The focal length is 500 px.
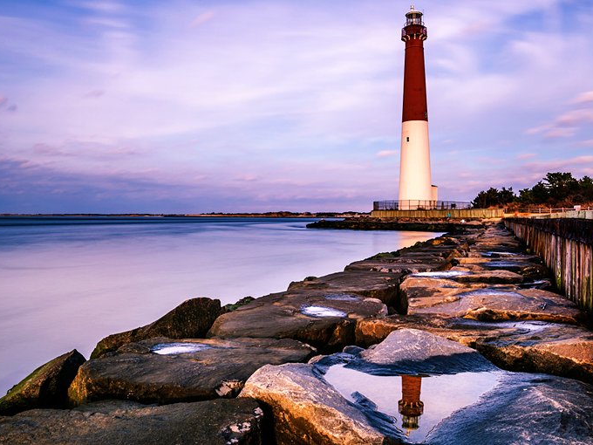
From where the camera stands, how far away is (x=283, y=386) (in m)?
2.01

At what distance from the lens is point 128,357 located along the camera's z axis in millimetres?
2723

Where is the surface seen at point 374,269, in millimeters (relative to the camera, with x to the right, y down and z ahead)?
(1055, 632, 6726)

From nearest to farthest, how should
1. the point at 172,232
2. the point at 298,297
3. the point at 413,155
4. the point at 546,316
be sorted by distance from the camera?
1. the point at 546,316
2. the point at 298,297
3. the point at 413,155
4. the point at 172,232

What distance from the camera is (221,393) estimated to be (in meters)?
2.21

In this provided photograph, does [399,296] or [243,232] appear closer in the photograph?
[399,296]

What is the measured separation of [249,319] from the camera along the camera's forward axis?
3.78 m

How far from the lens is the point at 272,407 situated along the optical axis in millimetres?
1992

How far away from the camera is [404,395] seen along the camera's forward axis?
229cm

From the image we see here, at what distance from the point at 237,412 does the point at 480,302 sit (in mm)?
2307

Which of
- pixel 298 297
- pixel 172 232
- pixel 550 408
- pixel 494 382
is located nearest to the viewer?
pixel 550 408

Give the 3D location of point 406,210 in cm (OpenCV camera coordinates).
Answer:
(772, -82, 3484)

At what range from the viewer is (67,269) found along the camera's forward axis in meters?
14.4

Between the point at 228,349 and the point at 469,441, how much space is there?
1.50m

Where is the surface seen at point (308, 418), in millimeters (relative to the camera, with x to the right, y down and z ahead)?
(45, 744, 1891)

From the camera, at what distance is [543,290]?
160 inches

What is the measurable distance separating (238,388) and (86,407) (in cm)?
66

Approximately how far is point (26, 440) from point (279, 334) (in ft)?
5.84

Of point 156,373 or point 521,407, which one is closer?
point 521,407

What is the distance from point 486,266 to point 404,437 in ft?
14.7

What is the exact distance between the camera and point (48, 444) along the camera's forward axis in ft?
5.76

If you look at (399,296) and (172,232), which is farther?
(172,232)

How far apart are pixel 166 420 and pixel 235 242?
972 inches
